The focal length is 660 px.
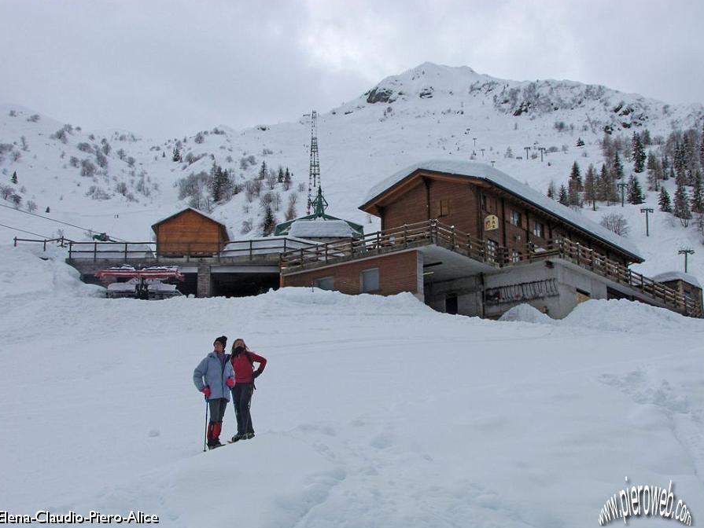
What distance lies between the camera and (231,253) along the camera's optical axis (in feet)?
109

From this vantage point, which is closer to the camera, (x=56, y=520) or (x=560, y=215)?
(x=56, y=520)

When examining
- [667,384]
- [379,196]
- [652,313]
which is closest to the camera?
[667,384]

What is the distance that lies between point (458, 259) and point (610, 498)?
68.4ft

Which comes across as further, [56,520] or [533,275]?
[533,275]

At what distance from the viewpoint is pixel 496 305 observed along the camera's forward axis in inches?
1112

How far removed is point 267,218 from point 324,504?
7085 centimetres

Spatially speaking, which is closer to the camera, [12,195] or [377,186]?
[377,186]

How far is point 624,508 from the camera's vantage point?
6337mm

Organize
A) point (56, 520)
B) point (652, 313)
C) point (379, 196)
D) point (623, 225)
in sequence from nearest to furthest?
point (56, 520)
point (652, 313)
point (379, 196)
point (623, 225)

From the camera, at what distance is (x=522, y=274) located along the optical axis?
2814 centimetres

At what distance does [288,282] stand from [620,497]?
24.3 m

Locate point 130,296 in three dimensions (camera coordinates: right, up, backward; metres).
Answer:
(-9.73, -1.44, -29.05)

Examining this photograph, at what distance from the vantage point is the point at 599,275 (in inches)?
1200

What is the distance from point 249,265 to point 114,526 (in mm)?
26589

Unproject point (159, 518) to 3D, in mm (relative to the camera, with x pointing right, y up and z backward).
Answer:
(-1685, -2224, -5761)

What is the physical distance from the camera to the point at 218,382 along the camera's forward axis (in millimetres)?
9231

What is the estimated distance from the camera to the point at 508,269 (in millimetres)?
28289

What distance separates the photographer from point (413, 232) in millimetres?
29164

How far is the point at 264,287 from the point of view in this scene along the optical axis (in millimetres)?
33438

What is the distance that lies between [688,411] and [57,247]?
3160cm

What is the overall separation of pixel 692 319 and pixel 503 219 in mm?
8894

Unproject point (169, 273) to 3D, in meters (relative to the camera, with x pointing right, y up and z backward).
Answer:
(-8.04, -0.40, -29.09)
